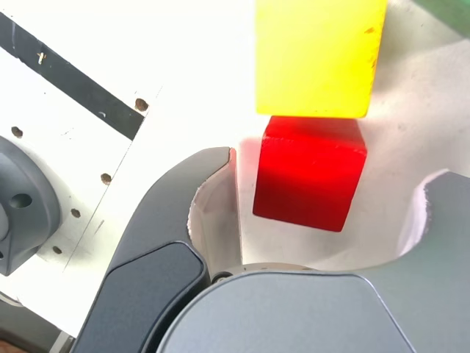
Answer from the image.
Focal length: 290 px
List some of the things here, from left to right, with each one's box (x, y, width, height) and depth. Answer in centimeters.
1. red block: [253, 116, 113, 116]; 11.2 cm
2. yellow block: [256, 0, 130, 118]; 9.6 cm

